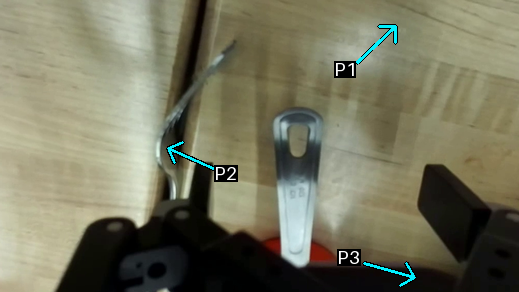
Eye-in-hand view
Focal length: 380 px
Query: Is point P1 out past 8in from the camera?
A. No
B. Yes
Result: A.
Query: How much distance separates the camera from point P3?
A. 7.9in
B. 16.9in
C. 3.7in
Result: C.
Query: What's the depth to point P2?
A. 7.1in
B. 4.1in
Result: A.
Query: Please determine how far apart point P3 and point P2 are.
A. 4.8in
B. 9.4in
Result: A.
